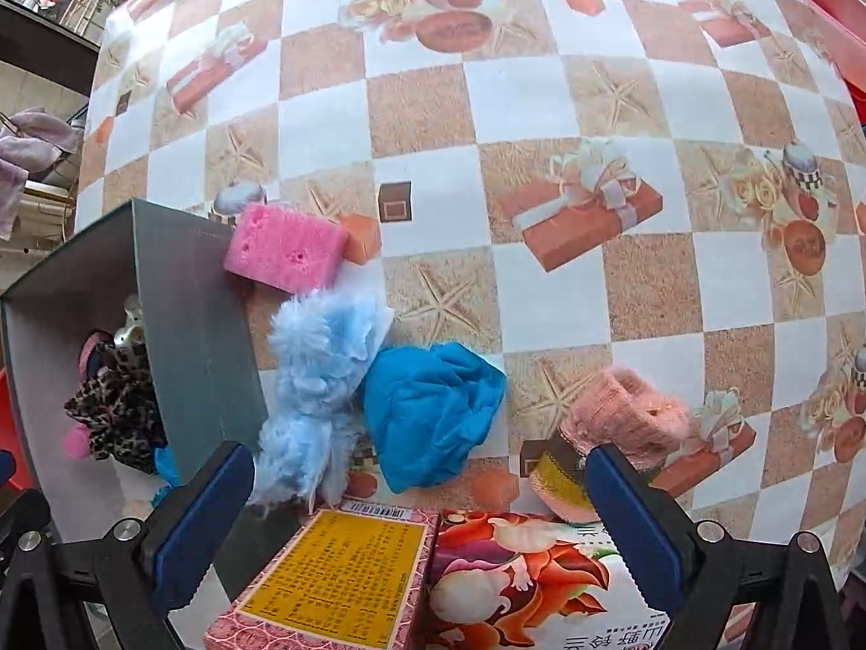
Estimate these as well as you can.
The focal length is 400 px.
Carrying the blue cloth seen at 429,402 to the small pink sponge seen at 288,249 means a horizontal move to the left in the frame.
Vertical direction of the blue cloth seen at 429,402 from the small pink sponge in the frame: down
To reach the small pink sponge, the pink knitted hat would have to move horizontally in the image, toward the left.
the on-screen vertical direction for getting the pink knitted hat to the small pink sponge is up
